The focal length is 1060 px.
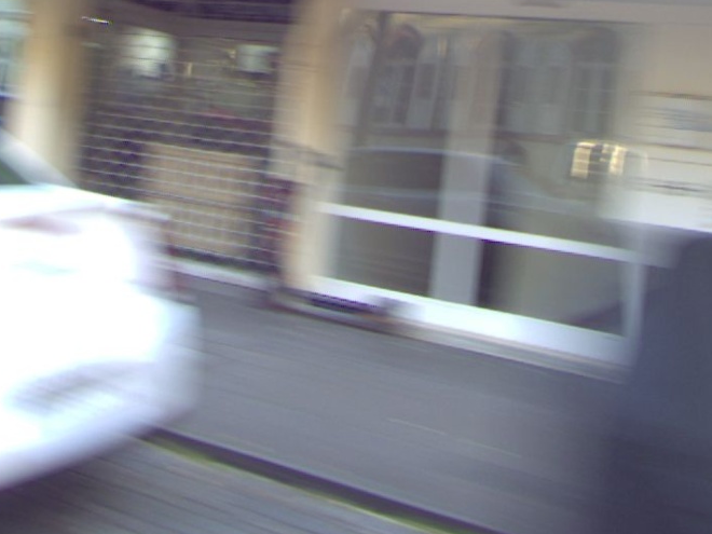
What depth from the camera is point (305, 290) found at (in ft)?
25.9

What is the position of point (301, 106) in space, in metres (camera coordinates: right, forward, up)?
(-0.40, 7.61, 1.11)

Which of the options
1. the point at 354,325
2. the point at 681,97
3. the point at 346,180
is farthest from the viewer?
the point at 346,180

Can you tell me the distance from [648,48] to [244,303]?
3.28m

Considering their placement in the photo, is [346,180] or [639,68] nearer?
[639,68]

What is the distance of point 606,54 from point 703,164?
1937mm

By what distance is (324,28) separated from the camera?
747cm

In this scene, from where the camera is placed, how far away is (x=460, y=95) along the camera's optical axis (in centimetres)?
949

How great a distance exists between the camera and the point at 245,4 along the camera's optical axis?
10.1 m

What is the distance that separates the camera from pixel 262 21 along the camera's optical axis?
993 cm

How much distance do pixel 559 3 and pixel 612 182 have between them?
1.91 meters

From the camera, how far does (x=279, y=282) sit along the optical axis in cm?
749

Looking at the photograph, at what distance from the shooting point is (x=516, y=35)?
8574 mm

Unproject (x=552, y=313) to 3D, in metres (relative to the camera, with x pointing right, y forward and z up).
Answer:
(1.53, 8.75, -0.33)

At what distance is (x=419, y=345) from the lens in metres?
7.40

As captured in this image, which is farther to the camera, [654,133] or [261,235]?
[261,235]

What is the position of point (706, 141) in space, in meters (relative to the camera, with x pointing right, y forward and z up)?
(2.13, 6.80, 0.75)

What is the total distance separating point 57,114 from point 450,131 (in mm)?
3614

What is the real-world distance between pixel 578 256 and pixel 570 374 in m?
0.74

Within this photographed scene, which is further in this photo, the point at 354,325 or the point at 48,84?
the point at 48,84

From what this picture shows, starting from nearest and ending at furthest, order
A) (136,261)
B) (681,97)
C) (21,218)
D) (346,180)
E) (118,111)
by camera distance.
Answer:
(21,218), (136,261), (681,97), (346,180), (118,111)

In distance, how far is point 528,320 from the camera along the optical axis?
7.34 meters

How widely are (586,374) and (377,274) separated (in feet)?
8.01
